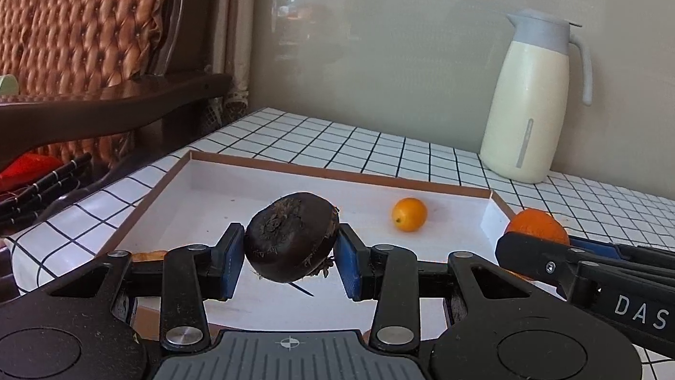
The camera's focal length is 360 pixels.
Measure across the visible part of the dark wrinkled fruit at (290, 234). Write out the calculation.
Actual size ~ 3.6 cm
Endpoints: (279, 282), (300, 193)
Apparent size = sqrt((300 - 279)**2 + (282 - 193)**2) = 91 px
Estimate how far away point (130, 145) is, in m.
0.591
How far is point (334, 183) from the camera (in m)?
0.356
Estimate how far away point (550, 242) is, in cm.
11.9
